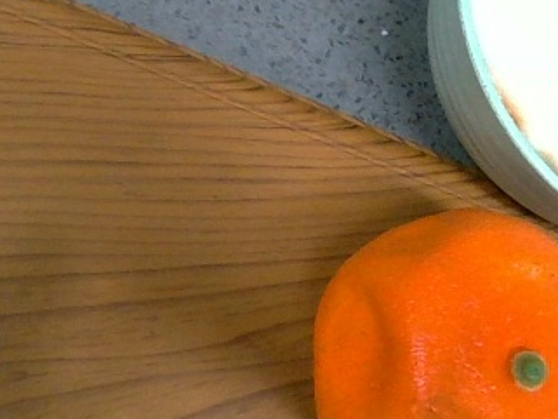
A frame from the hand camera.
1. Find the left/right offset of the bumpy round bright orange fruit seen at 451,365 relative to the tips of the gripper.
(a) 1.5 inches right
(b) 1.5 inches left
(a) 1.5 inches right
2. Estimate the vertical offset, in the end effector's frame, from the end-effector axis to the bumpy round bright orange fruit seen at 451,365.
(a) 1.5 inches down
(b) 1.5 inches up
(a) 1.5 inches down
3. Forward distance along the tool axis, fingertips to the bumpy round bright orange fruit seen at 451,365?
1.0 inches.
